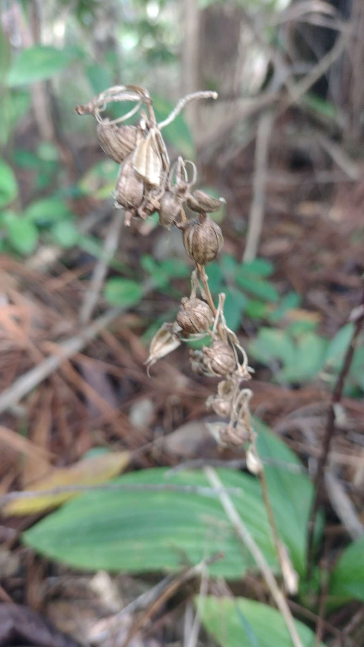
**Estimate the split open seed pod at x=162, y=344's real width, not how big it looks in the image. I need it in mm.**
Approximately 7 mm.

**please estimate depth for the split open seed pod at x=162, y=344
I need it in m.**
0.169 m from the camera.

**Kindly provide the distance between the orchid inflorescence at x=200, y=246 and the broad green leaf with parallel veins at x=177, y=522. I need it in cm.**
Estimated: 17.0 cm.

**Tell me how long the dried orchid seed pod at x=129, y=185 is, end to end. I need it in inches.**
It's 0.5 in long.

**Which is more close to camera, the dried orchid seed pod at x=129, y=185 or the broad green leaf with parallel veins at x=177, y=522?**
The dried orchid seed pod sits closer.

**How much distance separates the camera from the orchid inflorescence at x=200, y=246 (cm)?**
Roughly 14.3 cm from the viewpoint.

